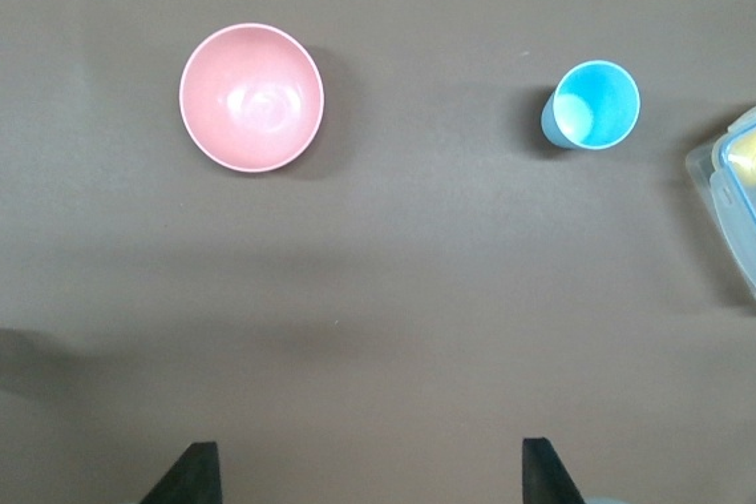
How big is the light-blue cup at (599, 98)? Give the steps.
Real size ~ 8.2 cm
Edge pixels: (569, 147), (620, 66)
Apparent size = sqrt((620 - 569)**2 + (147 - 66)**2) = 96 px
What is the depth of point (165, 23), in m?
0.518
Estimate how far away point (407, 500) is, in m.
0.570
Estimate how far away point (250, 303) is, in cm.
54.6
